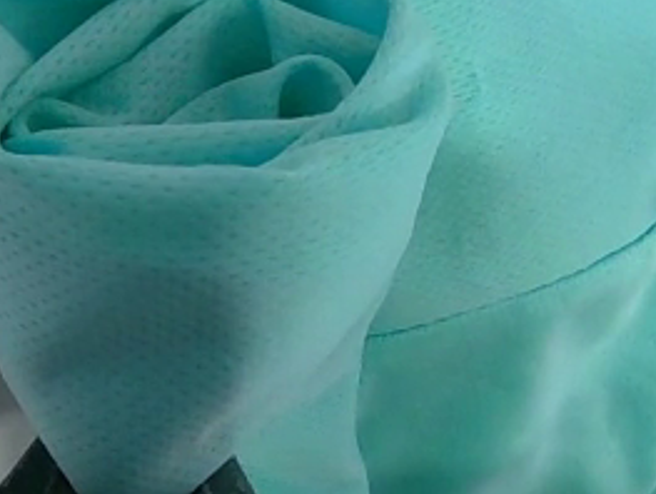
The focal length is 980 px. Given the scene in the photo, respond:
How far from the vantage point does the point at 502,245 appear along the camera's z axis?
0.591 feet

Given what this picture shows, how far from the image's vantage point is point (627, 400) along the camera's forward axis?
0.755ft

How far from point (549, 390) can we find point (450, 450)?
0.025 m

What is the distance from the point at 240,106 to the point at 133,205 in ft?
0.104

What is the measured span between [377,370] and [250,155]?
76mm

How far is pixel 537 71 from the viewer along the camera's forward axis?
166 millimetres

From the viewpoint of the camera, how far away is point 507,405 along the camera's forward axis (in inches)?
7.89

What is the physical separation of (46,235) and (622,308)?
0.459 feet

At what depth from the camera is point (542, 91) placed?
16.9 cm

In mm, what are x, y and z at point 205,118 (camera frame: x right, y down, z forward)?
(-16, -16, 126)

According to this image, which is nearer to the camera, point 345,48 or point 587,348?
point 345,48

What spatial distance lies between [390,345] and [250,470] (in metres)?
0.036

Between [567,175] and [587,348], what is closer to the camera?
[567,175]

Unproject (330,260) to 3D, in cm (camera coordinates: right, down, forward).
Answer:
(0.0, 0.2, 11.7)

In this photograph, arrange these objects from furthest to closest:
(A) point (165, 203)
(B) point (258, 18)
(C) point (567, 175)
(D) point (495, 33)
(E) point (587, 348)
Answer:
1. (E) point (587, 348)
2. (C) point (567, 175)
3. (D) point (495, 33)
4. (B) point (258, 18)
5. (A) point (165, 203)

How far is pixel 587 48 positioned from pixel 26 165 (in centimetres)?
10.5

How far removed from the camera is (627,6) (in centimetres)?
17.2

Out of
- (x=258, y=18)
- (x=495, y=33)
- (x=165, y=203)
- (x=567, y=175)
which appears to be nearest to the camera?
(x=165, y=203)

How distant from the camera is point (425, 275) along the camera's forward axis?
0.573 ft

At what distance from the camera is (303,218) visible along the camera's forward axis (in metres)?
0.110

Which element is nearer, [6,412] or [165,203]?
[165,203]

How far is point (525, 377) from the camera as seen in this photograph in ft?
0.651

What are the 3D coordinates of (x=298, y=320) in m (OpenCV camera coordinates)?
(-0.004, 0.009, 0.116)
